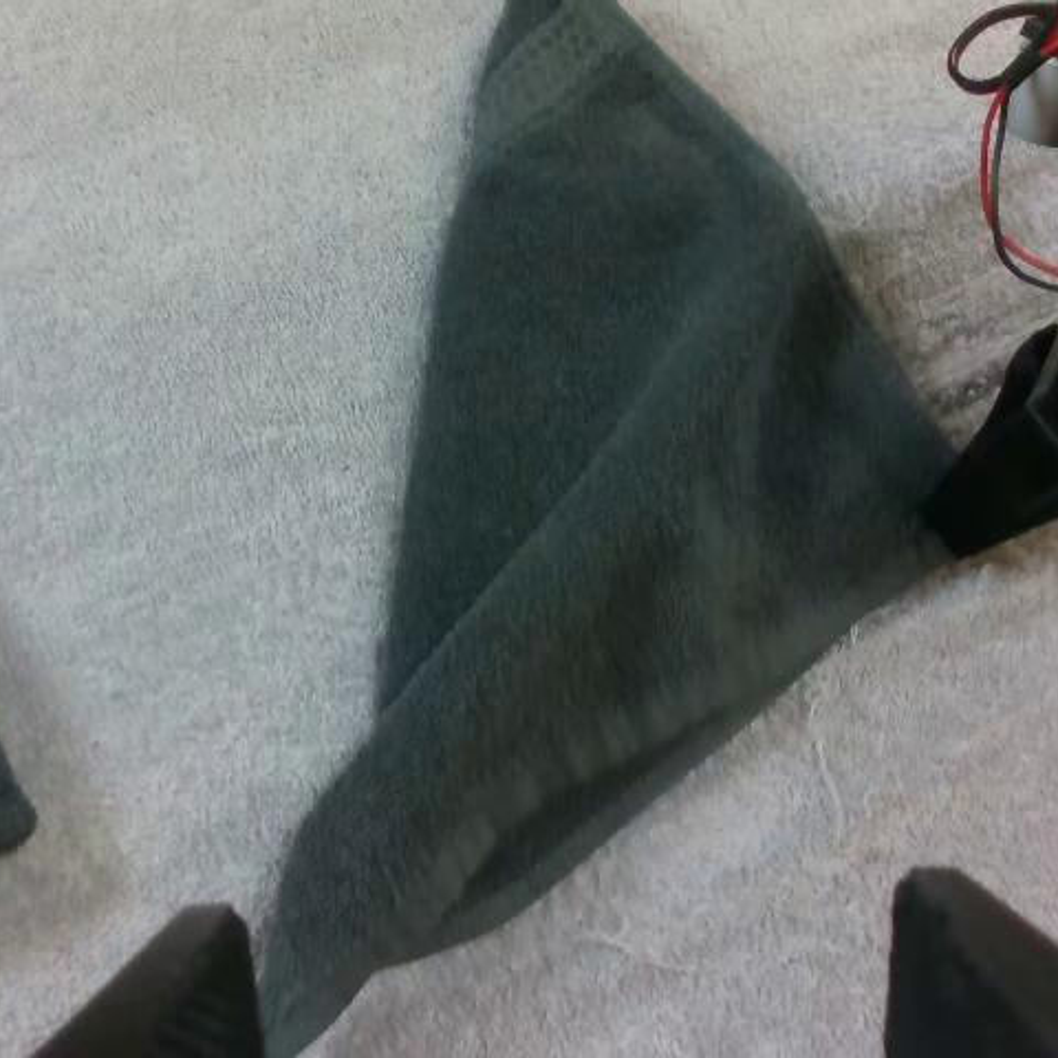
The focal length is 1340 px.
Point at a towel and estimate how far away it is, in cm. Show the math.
Pixel: (679, 457)
Edge pixels: (403, 517), (848, 629)
Apparent size = sqrt((848 - 403)^2 + (629 - 517)^2) = 459 px
Physical size ≈ 12.3 cm
Distance from the camera = focal length * physical size / apparent size = 1340 * 12.3 / 459 = 35.9 cm
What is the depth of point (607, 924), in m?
0.321
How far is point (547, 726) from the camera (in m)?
0.331
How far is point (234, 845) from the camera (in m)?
0.320
